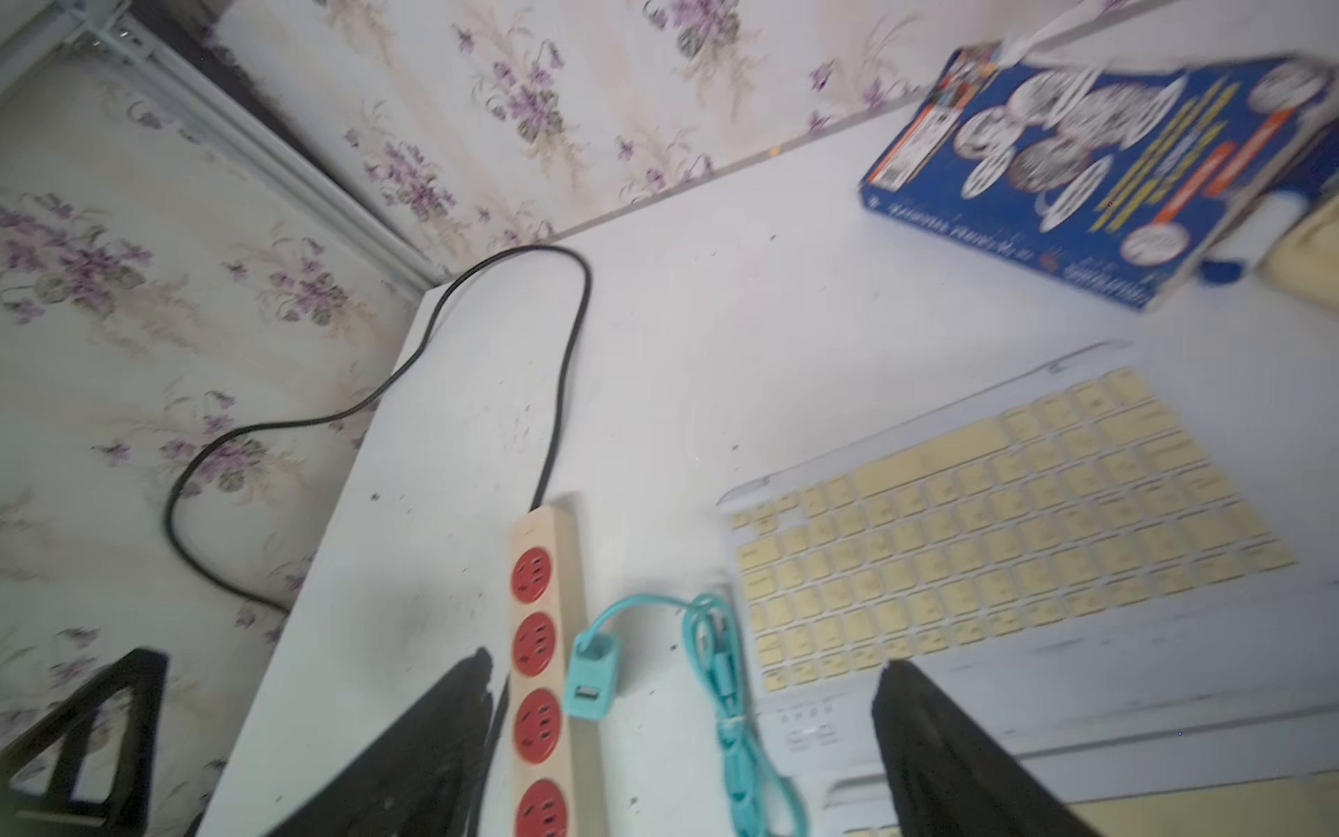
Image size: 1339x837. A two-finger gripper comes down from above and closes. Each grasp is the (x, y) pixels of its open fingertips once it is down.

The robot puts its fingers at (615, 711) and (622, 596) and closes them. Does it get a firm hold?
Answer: No

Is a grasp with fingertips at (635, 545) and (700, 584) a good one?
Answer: No

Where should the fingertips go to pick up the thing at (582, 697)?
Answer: [[582, 624], [662, 687]]

